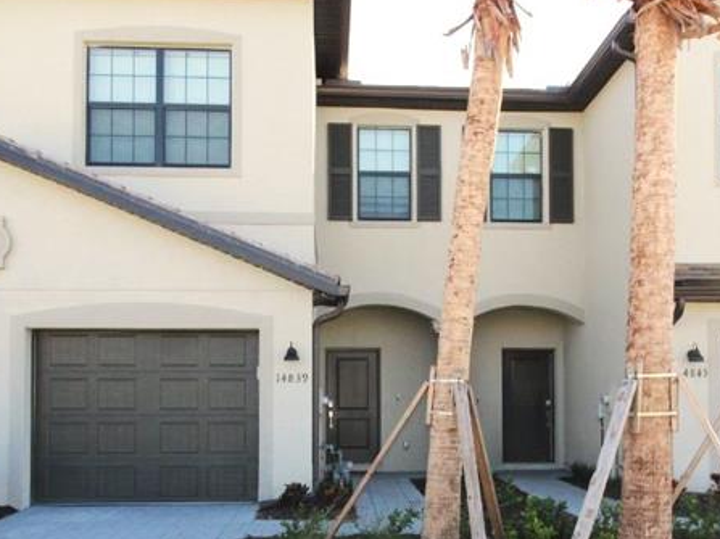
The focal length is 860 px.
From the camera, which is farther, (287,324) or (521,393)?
(521,393)

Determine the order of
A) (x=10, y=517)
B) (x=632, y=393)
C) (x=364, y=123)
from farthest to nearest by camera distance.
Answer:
(x=364, y=123) > (x=10, y=517) > (x=632, y=393)

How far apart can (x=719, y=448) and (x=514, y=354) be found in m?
10.0

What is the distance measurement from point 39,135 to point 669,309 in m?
9.56

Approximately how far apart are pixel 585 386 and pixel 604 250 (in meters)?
2.41

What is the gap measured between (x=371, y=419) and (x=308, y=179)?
16.9 ft

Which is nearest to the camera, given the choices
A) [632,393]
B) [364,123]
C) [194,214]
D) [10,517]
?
[632,393]

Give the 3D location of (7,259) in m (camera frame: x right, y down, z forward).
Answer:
(-4.60, -0.11, 11.29)

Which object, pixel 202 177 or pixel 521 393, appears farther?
pixel 521 393

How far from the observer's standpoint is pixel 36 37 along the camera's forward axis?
41.8 ft

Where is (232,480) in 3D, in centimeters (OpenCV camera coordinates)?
(-170, 283, 1137)

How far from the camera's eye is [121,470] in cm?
1133

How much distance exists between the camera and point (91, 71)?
12886 millimetres

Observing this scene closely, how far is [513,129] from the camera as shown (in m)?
15.4

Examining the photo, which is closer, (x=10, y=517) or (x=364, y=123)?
(x=10, y=517)

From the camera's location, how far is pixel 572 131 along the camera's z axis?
15.4 meters

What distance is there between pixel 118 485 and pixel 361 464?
5.61 metres

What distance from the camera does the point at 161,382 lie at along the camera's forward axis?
11510mm

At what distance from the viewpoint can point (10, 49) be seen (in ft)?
41.7

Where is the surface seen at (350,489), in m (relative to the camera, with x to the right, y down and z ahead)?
(-0.13, 2.96, 11.34)

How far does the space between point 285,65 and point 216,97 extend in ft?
3.70

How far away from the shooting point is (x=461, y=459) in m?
7.08

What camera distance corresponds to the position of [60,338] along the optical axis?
11537 mm
